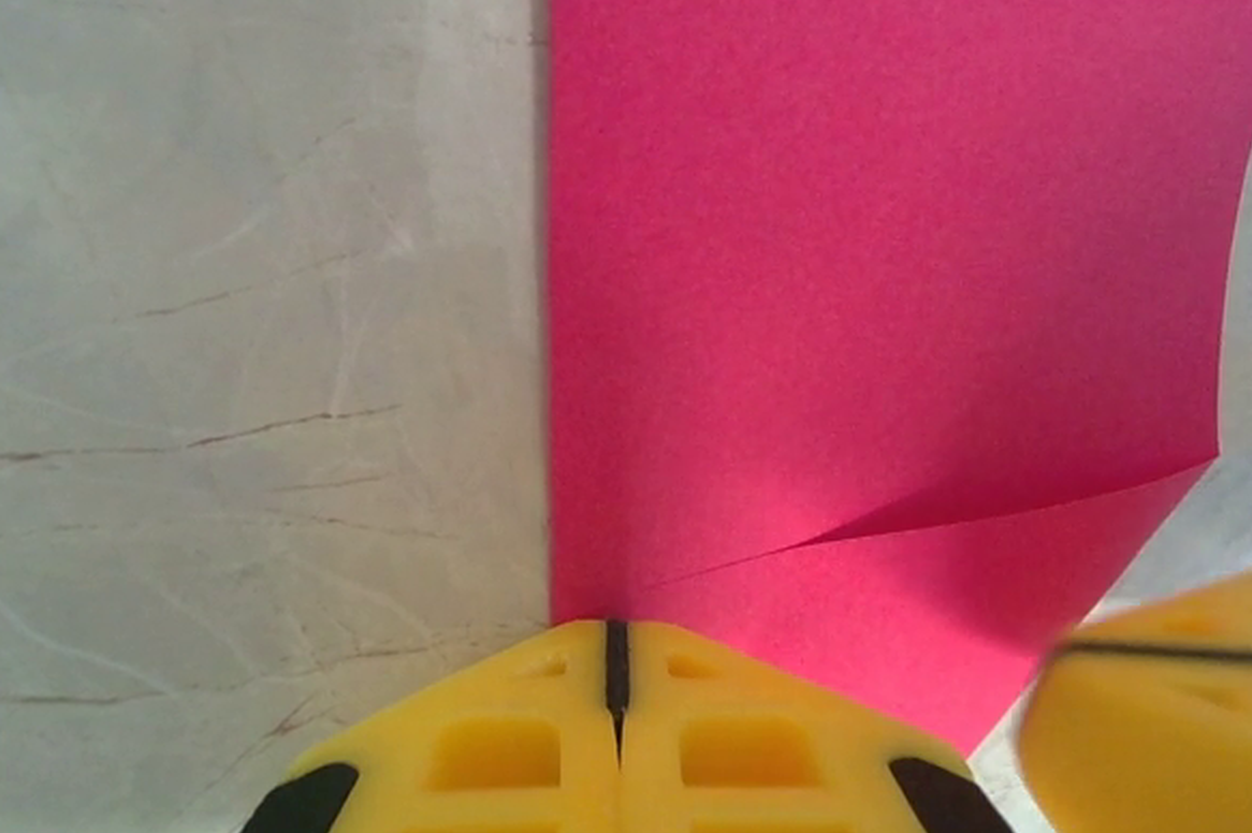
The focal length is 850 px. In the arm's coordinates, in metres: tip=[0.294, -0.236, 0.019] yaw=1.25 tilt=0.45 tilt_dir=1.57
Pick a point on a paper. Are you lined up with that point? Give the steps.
Paper: at (909, 99)
Spot straight below the gripper: (612, 658)
Offset right in the image ≈ 0.034 m
Offset up in the image ≈ 0.060 m
Image right, in the arm's axes = (cos(yaw), sin(yaw)) = (cos(1.25), sin(1.25)) = (0.315, 0.949)
Image up, in the arm's axes = (-sin(yaw), cos(yaw)) = (-0.949, 0.315)
Move = offset right * image right + offset up * image up = 0.034 * (0.315, 0.949) + 0.060 * (-0.949, 0.315) = (-0.046, 0.051) m
Goal = tip + move = (0.294, -0.236) + (-0.046, 0.051) = (0.248, -0.185) m
Length of the move = sqrt((-0.046)^2 + 0.051^2) = 0.069 m
Lined up (within 0.02 m)? 0.069 >= 0.02, so no
